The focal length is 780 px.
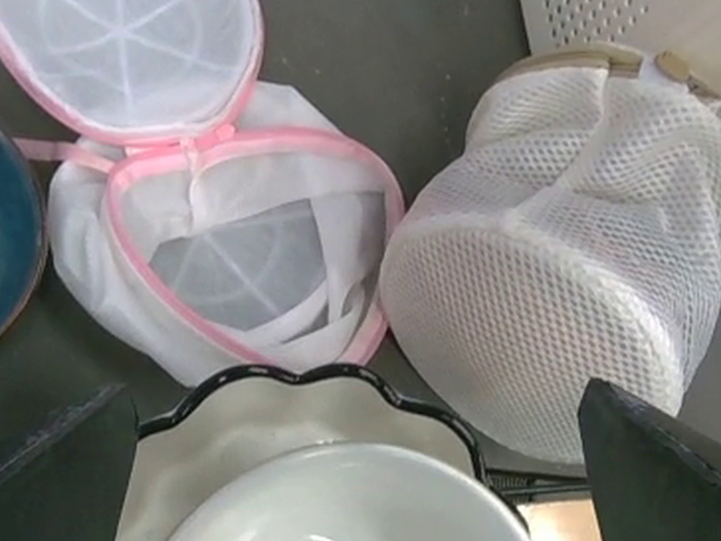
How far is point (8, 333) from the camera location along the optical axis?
0.394 meters

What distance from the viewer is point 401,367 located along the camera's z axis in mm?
451

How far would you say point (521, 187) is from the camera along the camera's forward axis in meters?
0.387

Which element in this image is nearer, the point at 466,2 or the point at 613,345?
the point at 613,345

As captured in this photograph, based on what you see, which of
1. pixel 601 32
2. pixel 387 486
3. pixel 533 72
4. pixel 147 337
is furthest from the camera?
pixel 601 32

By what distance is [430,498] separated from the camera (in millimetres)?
203

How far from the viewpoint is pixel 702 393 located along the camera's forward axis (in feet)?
1.680

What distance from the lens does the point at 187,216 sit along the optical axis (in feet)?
1.379

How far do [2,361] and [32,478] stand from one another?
320 millimetres

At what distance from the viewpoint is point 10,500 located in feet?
0.314

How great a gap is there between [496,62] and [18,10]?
293 mm

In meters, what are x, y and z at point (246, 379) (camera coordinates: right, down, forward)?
(-0.032, 0.031, 0.218)

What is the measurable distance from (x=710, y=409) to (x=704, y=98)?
235mm

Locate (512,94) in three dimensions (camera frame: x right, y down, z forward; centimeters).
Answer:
(7.9, -9.2, 41.2)

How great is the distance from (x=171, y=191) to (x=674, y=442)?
1.134 ft

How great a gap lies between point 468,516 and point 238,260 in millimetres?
260

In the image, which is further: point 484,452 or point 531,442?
point 484,452

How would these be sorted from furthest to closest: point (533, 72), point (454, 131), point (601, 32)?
point (454, 131) > point (601, 32) > point (533, 72)

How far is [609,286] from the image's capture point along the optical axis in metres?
0.328

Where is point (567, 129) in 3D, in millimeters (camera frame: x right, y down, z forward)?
(107, -72, 404)

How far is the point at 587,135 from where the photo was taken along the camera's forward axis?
1.316 ft

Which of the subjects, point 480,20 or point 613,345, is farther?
point 480,20

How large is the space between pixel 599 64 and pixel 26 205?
28.1 centimetres
